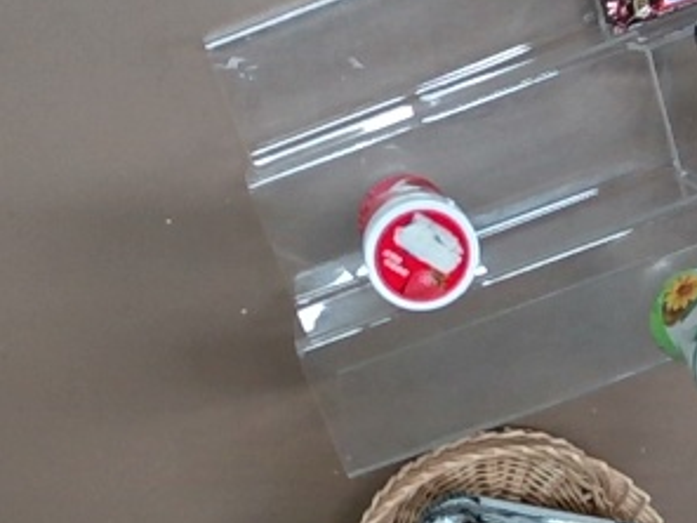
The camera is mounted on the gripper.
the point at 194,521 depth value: 64.7 cm.
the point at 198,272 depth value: 60.3 cm.
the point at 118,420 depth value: 62.7 cm.
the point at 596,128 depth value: 58.3 cm.
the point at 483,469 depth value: 62.3 cm.
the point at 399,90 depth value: 56.6 cm.
